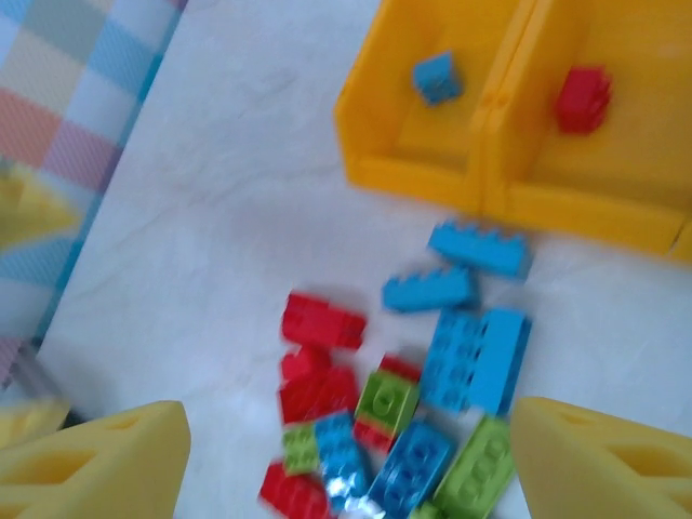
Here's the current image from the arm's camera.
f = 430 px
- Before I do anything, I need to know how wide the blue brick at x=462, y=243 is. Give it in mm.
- Approximately 24 mm.
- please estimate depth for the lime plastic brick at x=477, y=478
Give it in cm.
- Approximately 26.2 cm.
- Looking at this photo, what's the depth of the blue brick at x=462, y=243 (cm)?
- Approximately 28.9 cm.
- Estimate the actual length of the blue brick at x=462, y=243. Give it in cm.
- Approximately 6.6 cm.
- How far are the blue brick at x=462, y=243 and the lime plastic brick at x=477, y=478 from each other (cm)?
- Approximately 14.9 cm.
